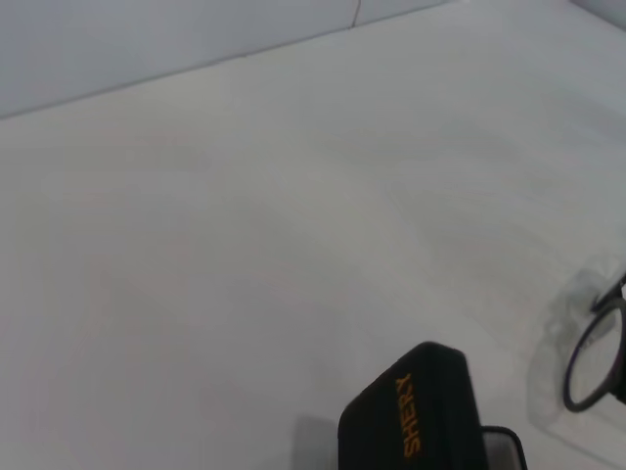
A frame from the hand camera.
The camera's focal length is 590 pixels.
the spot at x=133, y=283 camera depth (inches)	13.7
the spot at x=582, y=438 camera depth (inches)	13.6
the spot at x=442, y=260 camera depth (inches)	16.2
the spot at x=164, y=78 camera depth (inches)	18.6
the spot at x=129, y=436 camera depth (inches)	11.5
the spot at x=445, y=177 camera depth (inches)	18.6
